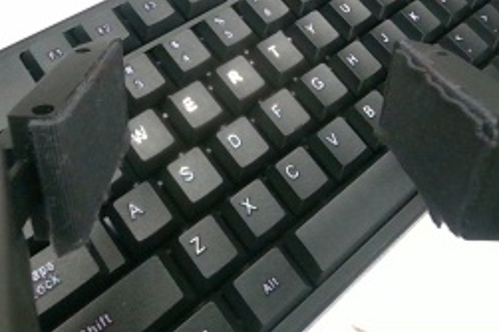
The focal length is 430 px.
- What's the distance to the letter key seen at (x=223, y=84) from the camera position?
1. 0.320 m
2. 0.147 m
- 2
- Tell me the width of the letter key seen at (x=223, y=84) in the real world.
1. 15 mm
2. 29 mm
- 1
